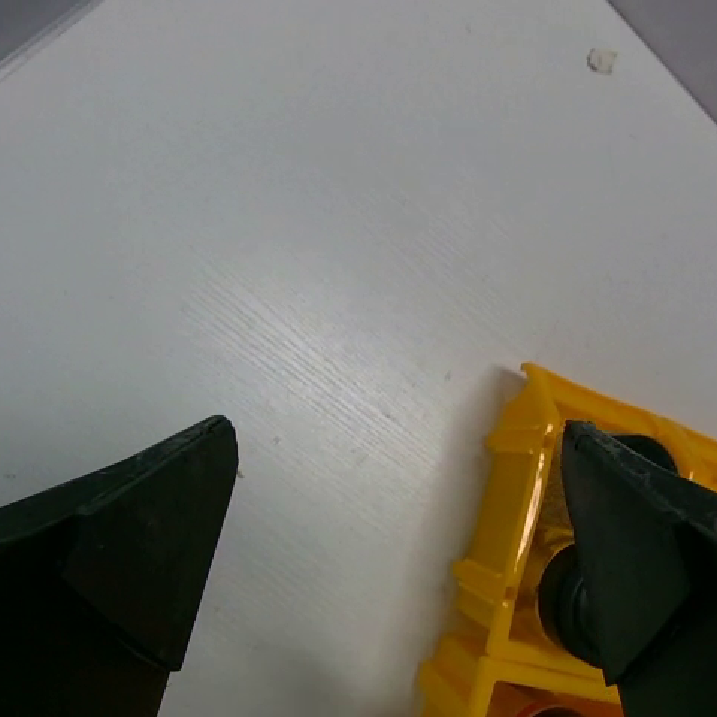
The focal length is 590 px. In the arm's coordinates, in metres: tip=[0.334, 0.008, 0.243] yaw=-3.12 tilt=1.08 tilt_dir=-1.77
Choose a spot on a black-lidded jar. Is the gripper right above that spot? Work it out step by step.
Black-lidded jar: pixel (566, 590)
Going straight down, the gripper lands at: (266, 444)
Offset right in the picture ≈ 0.141 m
Offset up in the picture ≈ -0.077 m
Picture right, in the arm's axes = (cos(yaw), sin(yaw)) = (cos(-3.12), sin(-3.12)) = (-1.000, -0.022)
Picture up, in the arm's axes = (-sin(yaw), cos(yaw)) = (0.022, -1.000)
Move = offset right × picture right + offset up × picture up = 0.141 × (-1.000, -0.022) + (-0.077) × (0.022, -1.000) = (-0.143, 0.074) m
Target = tip + move = (0.334, 0.008) + (-0.143, 0.074) = (0.191, 0.082) m
Length of the move = √((-0.143)² + 0.074²) = 0.161 m
Lined up (within 0.02 m)? 0.161 ≥ 0.02, so no
